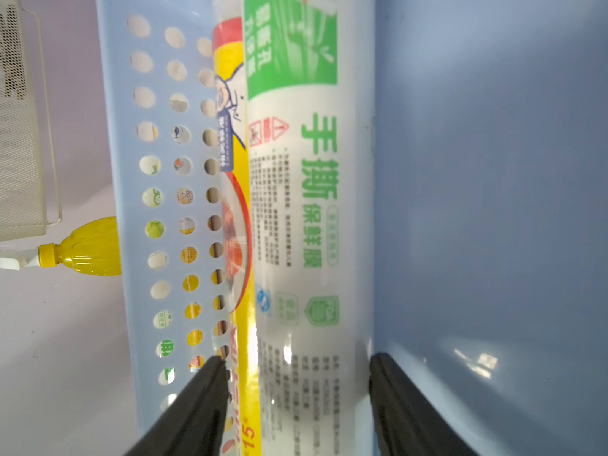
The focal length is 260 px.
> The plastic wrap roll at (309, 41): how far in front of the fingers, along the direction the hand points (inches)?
1.1 inches
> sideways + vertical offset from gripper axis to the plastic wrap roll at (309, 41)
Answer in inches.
0.1 inches to the right, 3.9 inches up
